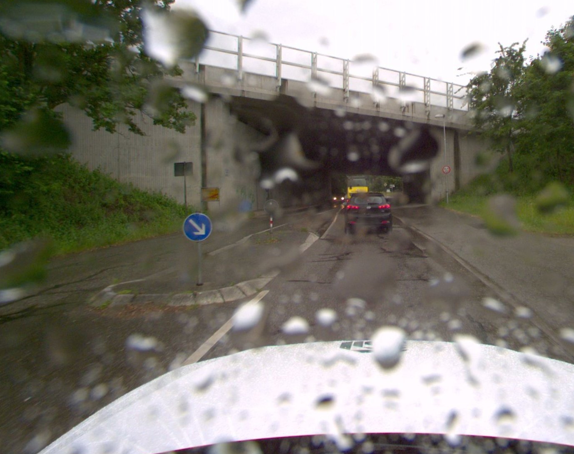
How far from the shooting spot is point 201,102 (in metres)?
25.8

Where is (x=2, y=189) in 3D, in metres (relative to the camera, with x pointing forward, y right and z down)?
(13.51, -7.92, -1.17)

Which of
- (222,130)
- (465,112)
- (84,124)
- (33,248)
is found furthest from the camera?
(465,112)

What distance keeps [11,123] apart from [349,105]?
21.2 metres

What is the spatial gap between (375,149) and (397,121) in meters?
15.6

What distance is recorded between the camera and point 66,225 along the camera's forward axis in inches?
598

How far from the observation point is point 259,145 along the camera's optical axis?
33.6 metres

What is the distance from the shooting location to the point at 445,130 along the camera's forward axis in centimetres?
3233

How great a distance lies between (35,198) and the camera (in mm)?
14174

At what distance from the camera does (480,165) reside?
1336 inches

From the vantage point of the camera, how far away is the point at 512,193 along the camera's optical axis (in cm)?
2685

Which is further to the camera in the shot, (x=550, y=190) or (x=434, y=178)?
(x=434, y=178)

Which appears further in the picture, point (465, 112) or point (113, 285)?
point (465, 112)

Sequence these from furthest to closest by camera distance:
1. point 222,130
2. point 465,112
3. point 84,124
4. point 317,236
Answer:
point 465,112 > point 222,130 > point 84,124 > point 317,236

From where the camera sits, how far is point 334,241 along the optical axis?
40.0ft

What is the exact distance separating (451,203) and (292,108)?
509 inches

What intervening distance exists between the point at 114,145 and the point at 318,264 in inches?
762

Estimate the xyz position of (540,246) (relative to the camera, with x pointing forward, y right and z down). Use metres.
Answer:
(8.74, 6.10, 0.51)

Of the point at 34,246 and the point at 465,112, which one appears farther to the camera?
the point at 465,112

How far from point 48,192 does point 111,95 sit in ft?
10.9

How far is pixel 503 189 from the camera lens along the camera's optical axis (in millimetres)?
28195

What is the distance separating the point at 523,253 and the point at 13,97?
12968 millimetres

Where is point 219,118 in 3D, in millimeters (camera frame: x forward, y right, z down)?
(26127, -3916, -6765)
